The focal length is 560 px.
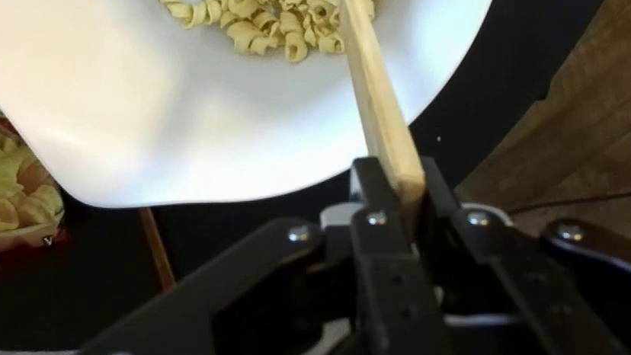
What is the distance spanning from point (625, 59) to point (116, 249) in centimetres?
113.3

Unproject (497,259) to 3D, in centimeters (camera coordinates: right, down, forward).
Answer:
(3.4, 1.5, 10.7)

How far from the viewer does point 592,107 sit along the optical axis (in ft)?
4.064

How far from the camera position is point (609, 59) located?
1198 mm

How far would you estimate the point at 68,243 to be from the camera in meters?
0.486

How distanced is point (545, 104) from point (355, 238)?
48.57 inches

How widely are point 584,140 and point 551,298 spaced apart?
4.282 feet

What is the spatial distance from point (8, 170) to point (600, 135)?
120.8cm

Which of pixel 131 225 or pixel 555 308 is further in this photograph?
pixel 131 225

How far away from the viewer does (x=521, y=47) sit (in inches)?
17.09

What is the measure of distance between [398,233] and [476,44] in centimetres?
34.5

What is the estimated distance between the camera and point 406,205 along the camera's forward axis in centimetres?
15.4

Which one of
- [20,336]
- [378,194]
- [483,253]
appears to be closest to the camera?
[483,253]

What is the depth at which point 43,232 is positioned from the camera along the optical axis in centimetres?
46.5

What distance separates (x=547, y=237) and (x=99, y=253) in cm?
45.9

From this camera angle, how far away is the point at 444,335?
0.085 m

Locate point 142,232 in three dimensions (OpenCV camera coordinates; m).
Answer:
(-0.155, 0.049, 0.499)

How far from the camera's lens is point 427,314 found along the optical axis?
3.58 inches

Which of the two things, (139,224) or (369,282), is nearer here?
(369,282)

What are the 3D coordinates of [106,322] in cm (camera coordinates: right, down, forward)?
(-20.1, 13.9, 54.0)

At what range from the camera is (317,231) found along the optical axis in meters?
0.126

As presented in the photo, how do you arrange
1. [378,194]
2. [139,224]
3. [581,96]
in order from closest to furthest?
[378,194]
[139,224]
[581,96]

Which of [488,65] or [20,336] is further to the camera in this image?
[20,336]
